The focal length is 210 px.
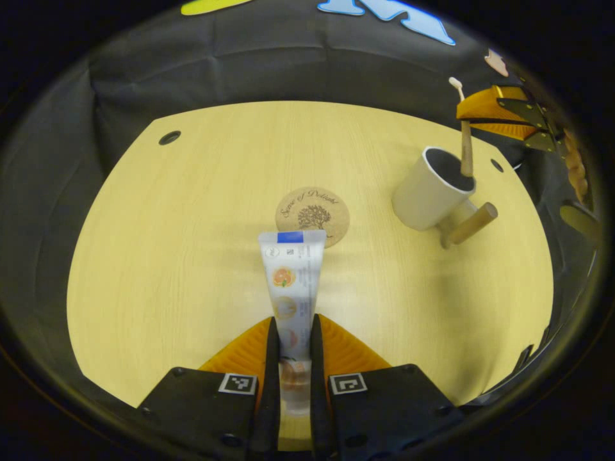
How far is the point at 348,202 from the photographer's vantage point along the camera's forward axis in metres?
0.325

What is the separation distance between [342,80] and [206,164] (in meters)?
0.438

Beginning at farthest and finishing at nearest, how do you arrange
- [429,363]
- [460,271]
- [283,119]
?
[283,119] > [460,271] > [429,363]

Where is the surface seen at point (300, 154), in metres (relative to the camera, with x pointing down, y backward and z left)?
(-0.170, -0.375, 0.012)

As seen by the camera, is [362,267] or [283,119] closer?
[362,267]

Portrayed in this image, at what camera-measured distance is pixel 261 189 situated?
12.94 inches

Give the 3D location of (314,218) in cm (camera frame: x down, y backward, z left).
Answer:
(-2.0, -30.4, -1.0)

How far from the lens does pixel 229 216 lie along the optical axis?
0.300 metres

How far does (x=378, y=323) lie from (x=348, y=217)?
183 mm

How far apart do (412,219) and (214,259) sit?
0.307 meters

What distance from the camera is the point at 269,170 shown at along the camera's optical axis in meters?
0.351

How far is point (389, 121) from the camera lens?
460 millimetres

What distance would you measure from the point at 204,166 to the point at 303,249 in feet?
1.175

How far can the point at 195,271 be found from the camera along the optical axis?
254mm

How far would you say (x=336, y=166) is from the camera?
364 millimetres

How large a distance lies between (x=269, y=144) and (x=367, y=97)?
35.4cm

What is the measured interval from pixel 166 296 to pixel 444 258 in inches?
17.33

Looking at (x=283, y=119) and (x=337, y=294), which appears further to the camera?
(x=283, y=119)

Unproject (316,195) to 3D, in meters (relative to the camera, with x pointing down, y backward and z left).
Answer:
(-0.065, -0.327, -0.016)

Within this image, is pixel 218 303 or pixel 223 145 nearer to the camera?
pixel 218 303

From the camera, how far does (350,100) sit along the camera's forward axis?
475mm

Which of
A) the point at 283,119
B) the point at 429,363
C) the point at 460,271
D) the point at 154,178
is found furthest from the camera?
the point at 283,119

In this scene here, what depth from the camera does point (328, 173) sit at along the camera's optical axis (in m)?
0.354
